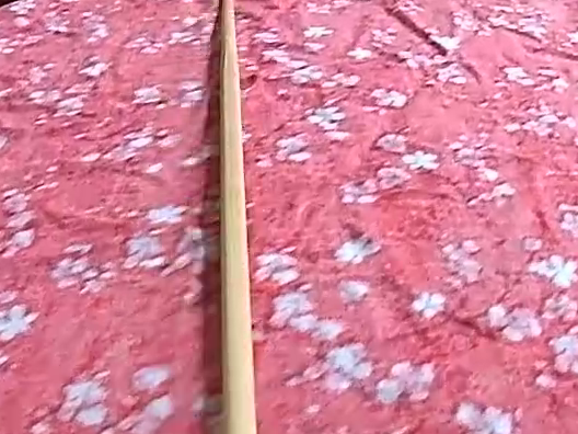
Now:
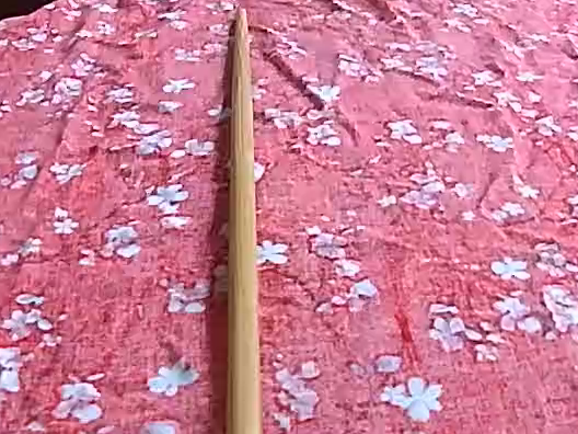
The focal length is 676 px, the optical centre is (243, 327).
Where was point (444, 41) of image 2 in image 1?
[540, 5]
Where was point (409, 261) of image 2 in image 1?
[538, 171]
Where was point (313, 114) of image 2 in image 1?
[439, 58]
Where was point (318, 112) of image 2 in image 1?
[442, 57]
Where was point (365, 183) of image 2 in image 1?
[491, 113]
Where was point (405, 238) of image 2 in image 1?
[531, 154]
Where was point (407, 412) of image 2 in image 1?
[552, 280]
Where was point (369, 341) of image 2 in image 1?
[514, 228]
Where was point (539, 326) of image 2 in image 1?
out of view
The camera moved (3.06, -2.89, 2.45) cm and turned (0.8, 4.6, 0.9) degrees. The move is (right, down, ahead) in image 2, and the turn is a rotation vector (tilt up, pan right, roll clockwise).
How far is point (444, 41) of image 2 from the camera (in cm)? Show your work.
Match in image 1: (540, 5)
Lens distortion: too large to triangulate
Depth by eye ≈ 25.8 cm
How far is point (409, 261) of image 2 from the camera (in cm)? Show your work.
Match in image 1: (538, 171)
Lens distortion: too large to triangulate
Depth by eye ≈ 17.1 cm
